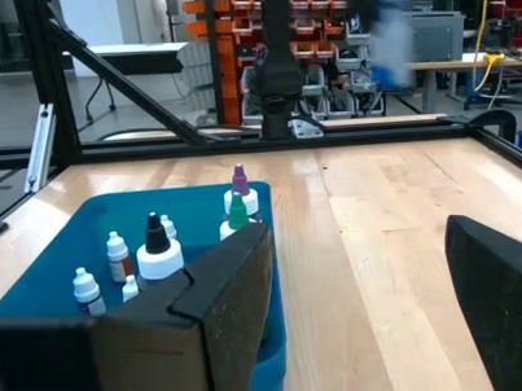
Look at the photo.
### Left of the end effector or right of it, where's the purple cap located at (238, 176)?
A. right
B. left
B

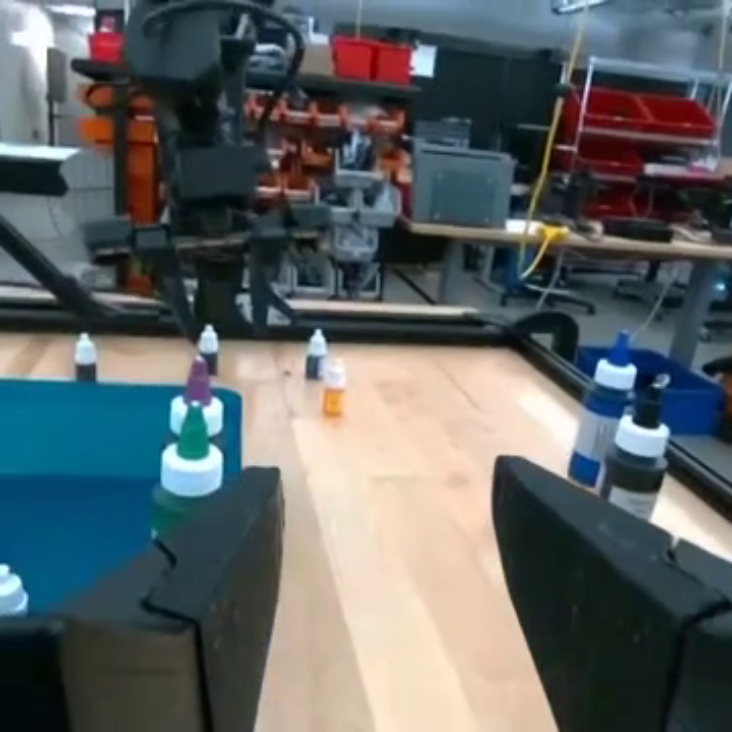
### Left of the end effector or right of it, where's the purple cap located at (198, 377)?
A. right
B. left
B

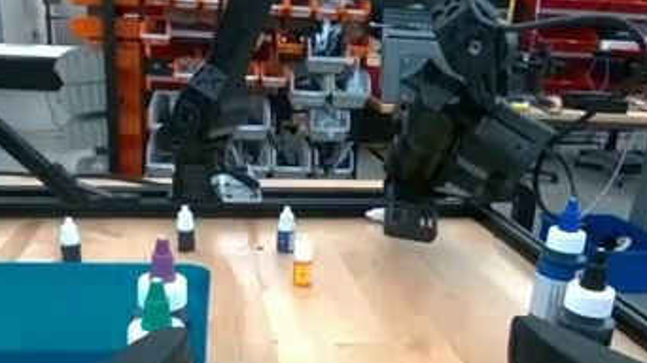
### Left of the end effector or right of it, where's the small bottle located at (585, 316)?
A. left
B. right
B

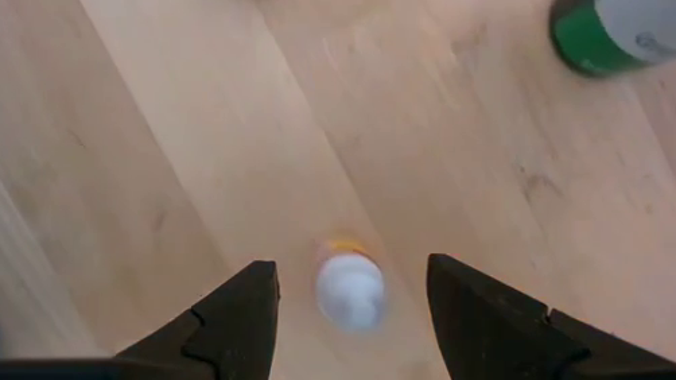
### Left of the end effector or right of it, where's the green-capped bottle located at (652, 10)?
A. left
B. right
B

